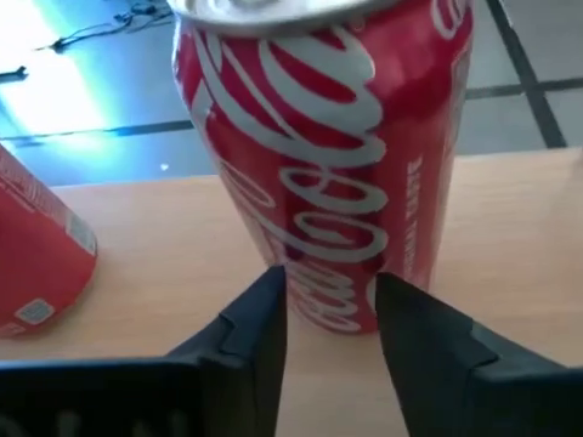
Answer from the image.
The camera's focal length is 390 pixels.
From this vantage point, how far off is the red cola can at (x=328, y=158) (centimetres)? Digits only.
7.3

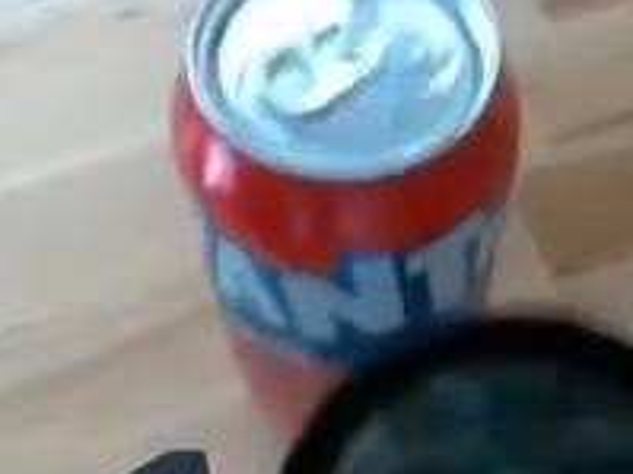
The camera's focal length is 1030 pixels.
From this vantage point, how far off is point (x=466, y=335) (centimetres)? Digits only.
11.8

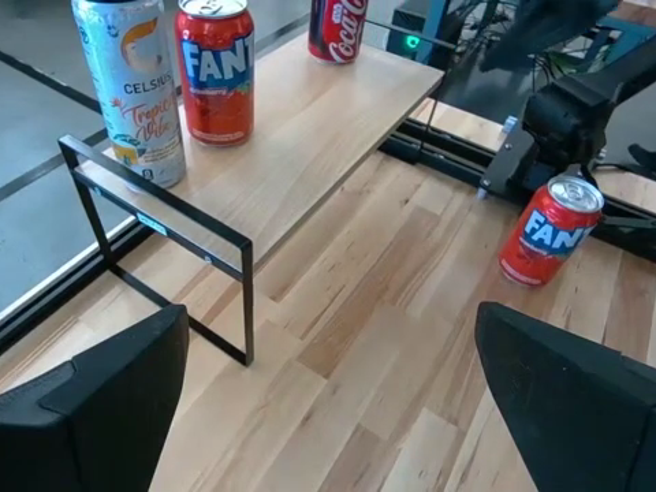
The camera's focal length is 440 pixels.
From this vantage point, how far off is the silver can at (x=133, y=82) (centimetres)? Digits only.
29.4

